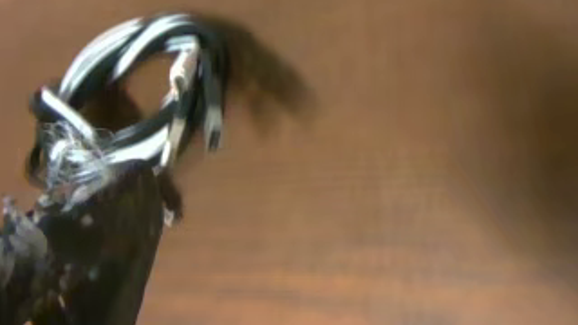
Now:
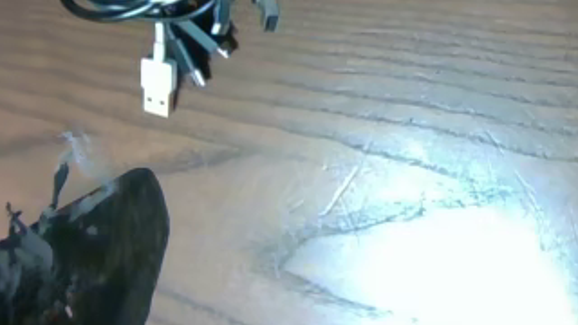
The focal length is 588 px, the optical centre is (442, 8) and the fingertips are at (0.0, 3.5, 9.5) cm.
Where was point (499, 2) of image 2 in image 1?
[423, 142]
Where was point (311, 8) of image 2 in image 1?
[260, 170]
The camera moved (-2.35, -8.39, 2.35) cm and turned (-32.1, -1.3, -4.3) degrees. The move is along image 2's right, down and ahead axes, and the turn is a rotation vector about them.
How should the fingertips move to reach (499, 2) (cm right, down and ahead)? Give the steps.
Same point in image 1: (423, 142)
Lens distortion: small
Corrected for the turn = (423, 142) rotated by (32.1, 1.3, 4.3) degrees = (439, -199)
Parallax in y = -199 - 2 = -201 px
Pixels from centre = -199 - 8 = -207 px
Depth = (focal length * move down - pixels from centre * move ahead) / parallax = (588 * (-8.39) - (-207) * 2.35) / (-201) = (-4933.32 - (-486.45)) / (-201) = -4446.87 / (-201) = 22.1 cm
Right of the camera = (x - centre x) * depth / focal length = (499 - 442) * 22.1 / 588 = 2.1 cm
Down from the camera = (y - centre y) * depth / focal length = (2 - 8) * 22.1 / 588 = -0.2 cm
From the fingertips = (right, down, depth) - fingertips = (2.1, -0.2, 22.1) - (0.0, 3.5, 9.5) = (2.1, -3.7, 12.6) cm
Between the fingers? no
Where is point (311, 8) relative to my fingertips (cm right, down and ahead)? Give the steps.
Same point in image 1: (260, 170)
Lens distortion: small
Corrected for the turn = (260, 170) rotated by (32.1, 1.3, 4.3) degrees = (274, -182)
Parallax in y = -182 - 8 = -190 px
Pixels from centre = -182 - 8 = -190 px
Depth = (focal length * move down - pixels from centre * move ahead) / parallax = (588 * (-8.39) - (-190) * 2.35) / (-190) = (-4933.32 - (-446.5)) / (-190) = -4486.82 / (-190) = 23.6 cm
Right of the camera = (x - centre x) * depth / focal length = (311 - 442) * 23.6 / 588 = -5.3 cm
Down from the camera = (y - centre y) * depth / focal length = (8 - 8) * 23.6 / 588 = 0.0 cm
From the fingertips = (right, down, depth) - fingertips = (-5.3, 0.0, 23.6) - (0.0, 3.5, 9.5) = (-5.3, -3.5, 14.1) cm
Between the fingers? no
